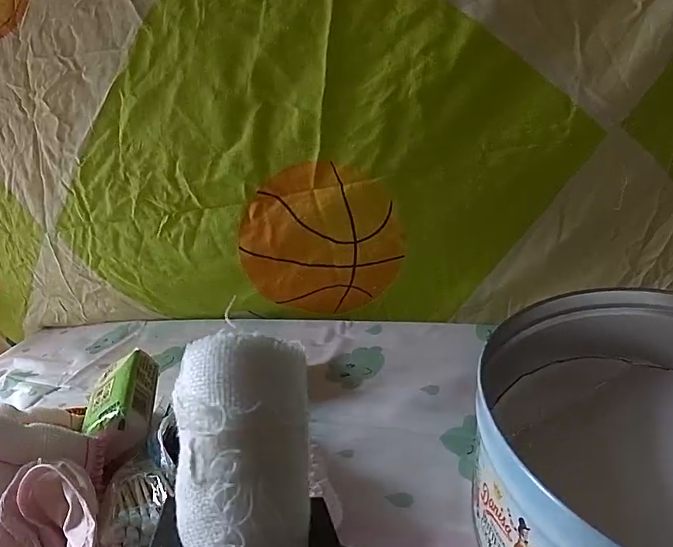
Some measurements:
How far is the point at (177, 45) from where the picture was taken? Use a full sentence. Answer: The point at (177, 45) has a depth from the camera of 14.6 inches.
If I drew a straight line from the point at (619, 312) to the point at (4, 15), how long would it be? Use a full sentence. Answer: The point at (4, 15) lies at a distance from the point at (619, 312) of about 25.9 inches.
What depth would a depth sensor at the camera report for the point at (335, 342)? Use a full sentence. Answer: The z-distance from the camera to the point at (335, 342) is 16.8 inches.
